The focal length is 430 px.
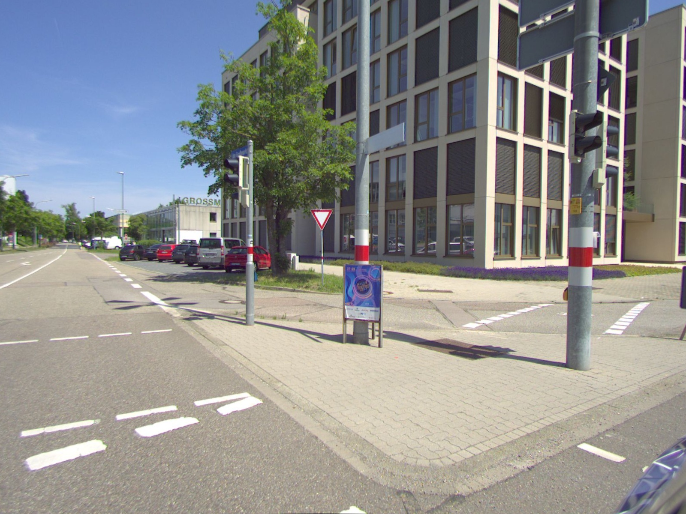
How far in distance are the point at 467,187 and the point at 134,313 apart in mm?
19761

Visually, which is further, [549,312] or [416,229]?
[416,229]

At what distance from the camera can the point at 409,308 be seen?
1117 cm

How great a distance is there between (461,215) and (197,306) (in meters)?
18.5

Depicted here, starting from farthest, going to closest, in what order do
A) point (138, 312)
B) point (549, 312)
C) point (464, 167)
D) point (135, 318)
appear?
point (464, 167)
point (549, 312)
point (138, 312)
point (135, 318)

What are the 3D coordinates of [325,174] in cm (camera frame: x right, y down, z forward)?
(-69, -305, 1638)

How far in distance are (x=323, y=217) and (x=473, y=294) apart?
19.4ft

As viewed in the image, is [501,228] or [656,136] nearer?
[501,228]

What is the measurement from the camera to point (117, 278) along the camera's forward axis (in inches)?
741

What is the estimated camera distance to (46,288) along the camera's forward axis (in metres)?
14.3

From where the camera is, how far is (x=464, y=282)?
1840 centimetres

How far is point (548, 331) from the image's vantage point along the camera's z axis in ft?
27.6

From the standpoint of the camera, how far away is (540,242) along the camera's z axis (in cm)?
2682

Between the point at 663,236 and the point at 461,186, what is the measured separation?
28744mm

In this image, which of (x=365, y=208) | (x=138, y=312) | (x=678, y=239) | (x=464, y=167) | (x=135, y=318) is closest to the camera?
(x=135, y=318)

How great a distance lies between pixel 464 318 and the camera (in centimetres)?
969

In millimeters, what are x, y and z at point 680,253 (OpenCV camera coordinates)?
(31043, -313, 40640)

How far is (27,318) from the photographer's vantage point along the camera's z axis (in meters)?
8.51

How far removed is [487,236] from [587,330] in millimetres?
15333

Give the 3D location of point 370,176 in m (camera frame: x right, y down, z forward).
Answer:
(2.10, -5.97, 32.90)

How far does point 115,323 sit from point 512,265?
21.8 metres

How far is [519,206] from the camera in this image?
25.1 m

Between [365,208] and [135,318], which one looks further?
[365,208]
